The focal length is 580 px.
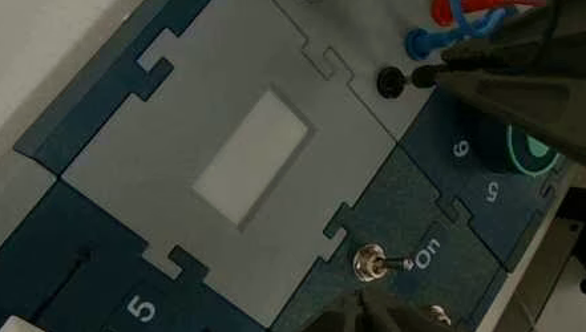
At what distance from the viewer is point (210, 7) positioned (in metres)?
0.21

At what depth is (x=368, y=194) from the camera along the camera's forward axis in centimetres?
24.8

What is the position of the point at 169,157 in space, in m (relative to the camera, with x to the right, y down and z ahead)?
(-0.043, -0.003, 0.204)

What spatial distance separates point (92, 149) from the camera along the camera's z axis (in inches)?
7.50

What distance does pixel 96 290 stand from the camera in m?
0.19

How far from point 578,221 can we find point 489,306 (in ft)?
1.22

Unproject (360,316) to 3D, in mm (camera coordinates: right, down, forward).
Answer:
(14, 32, 119)

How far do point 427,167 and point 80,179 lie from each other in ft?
0.49

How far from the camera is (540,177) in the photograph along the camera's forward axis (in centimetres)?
30.2

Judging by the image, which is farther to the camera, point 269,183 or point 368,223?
point 368,223

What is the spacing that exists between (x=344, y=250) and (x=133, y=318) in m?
0.09

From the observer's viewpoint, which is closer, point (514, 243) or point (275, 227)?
point (275, 227)

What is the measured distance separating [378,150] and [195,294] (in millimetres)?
98

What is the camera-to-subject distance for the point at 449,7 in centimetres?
25.5

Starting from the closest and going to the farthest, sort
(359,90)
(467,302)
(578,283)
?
(359,90)
(467,302)
(578,283)

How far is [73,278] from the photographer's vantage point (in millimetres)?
189

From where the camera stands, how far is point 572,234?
59.7cm

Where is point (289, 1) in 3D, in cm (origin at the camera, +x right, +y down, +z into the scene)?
(-0.1, -6.1, 22.3)

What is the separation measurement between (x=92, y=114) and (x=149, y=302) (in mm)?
67

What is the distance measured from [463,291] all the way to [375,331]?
0.605ft

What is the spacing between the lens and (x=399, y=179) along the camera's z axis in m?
0.26

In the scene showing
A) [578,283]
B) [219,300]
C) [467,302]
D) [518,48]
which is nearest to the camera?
[518,48]

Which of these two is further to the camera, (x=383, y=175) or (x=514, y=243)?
(x=514, y=243)
